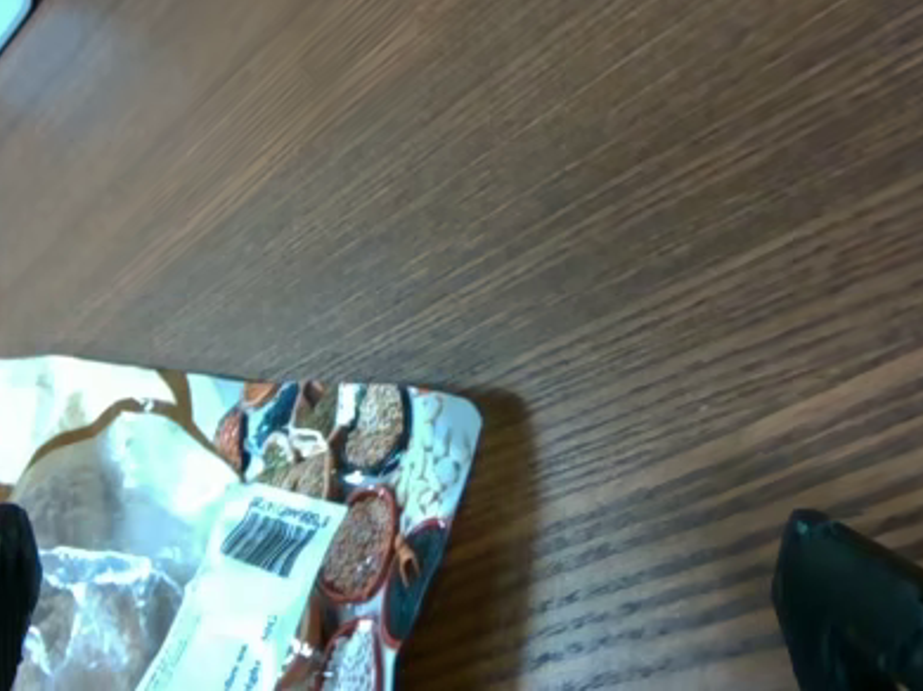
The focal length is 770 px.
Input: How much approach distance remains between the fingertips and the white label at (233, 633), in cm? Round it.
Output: about 3 centimetres
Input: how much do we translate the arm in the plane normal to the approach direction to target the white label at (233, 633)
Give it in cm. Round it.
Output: left 3 centimetres, down 6 centimetres
